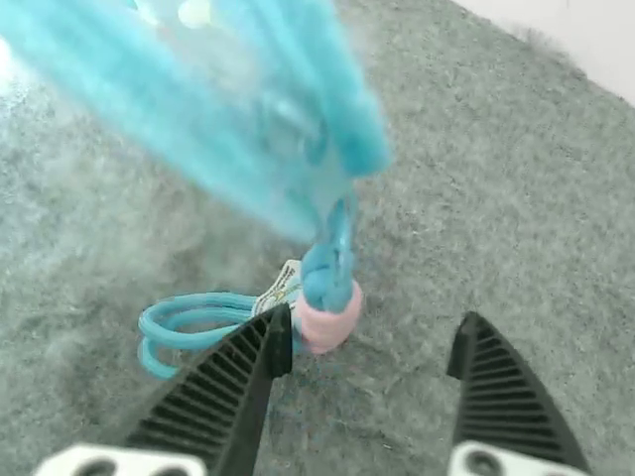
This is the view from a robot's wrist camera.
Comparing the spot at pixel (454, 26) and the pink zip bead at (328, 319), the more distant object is the spot at pixel (454, 26).
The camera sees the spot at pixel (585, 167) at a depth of 298 mm.
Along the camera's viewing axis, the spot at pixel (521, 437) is 82 mm out.
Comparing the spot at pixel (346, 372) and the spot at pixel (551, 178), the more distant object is the spot at pixel (551, 178).
